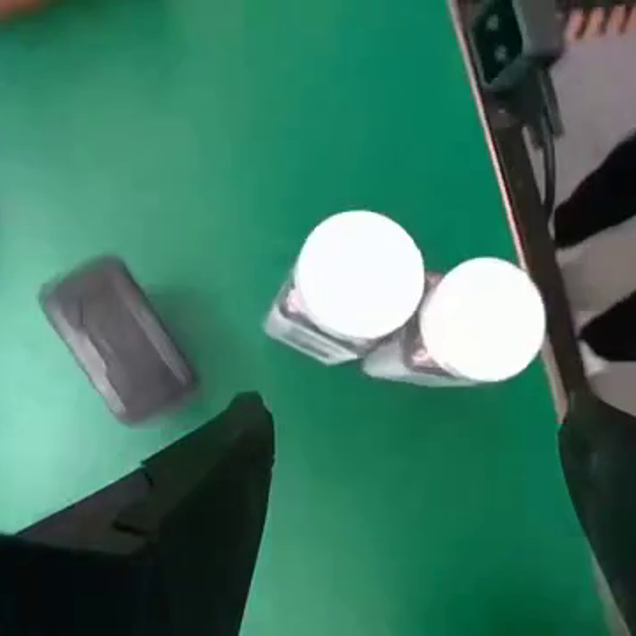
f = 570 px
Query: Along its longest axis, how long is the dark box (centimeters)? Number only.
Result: 5.9
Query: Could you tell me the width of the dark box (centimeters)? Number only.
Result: 3.0
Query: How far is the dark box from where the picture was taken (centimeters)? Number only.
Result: 19.8
